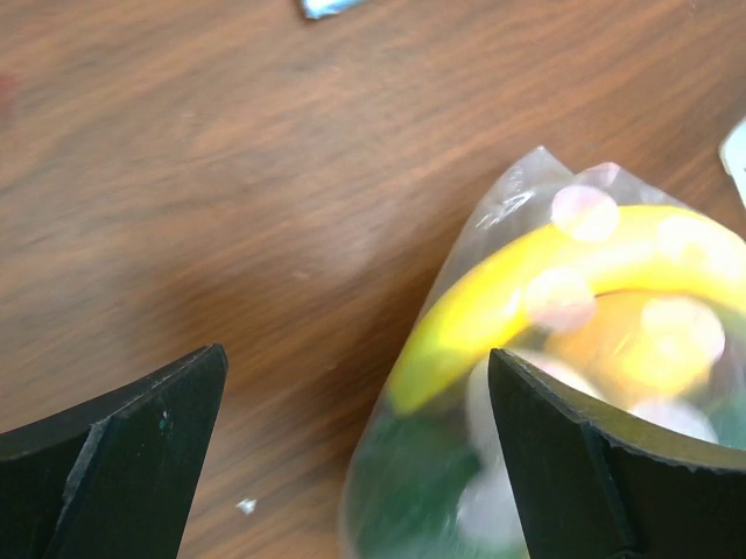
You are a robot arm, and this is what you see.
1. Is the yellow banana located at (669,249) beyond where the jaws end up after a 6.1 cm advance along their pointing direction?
No
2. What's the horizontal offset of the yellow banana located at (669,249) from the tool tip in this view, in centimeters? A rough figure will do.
11 cm to the right
